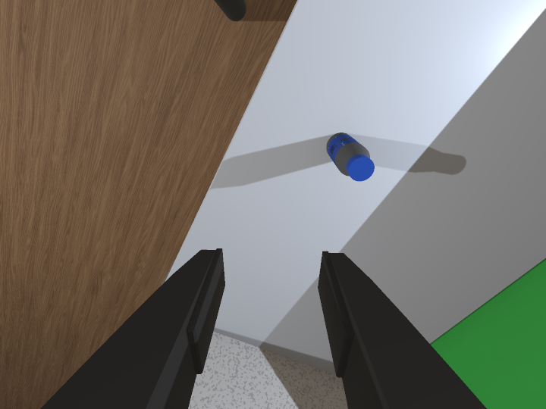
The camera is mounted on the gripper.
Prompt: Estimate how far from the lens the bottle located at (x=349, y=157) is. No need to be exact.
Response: 30 centimeters.

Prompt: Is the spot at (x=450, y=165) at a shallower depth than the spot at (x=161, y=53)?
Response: Yes.

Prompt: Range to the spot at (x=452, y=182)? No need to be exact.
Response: 41 centimeters.

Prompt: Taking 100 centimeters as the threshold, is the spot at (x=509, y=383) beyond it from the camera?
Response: No.

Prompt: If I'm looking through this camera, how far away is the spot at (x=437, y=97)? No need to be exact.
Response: 35 centimeters.

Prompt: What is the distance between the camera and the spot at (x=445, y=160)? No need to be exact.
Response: 40 centimeters.

